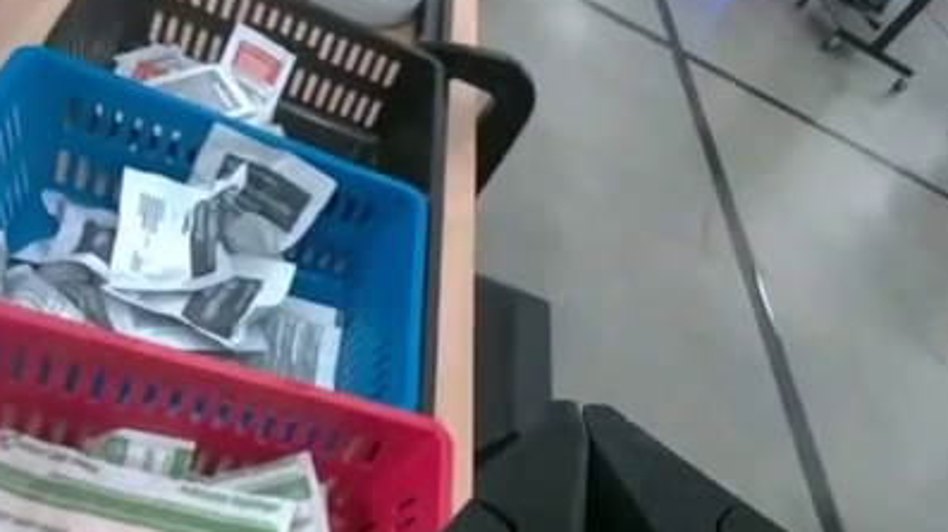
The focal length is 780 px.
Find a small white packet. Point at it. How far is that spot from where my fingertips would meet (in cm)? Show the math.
Where the fingertips would meet: pixel (581, 432), depth ≈ 10.9 cm
Small white packet: pixel (285, 194), depth ≈ 30.4 cm
Forward = object depth - fingertip depth = 30.4 - 10.9 = 19.5 cm
Right of the fingertips ≈ -9.7 cm
Down from the fingertips ≈ -6.0 cm
Distance = sqrt(forward^2 + right^2 + down^2) = sqrt(19.5^2 + (-9.7)^2 + (-6.0)^2) = 22.6 cm
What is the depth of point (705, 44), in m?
3.453
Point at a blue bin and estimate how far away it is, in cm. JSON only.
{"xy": [68, 122], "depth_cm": 28.2}
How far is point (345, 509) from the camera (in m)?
0.262
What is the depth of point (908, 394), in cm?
238.4
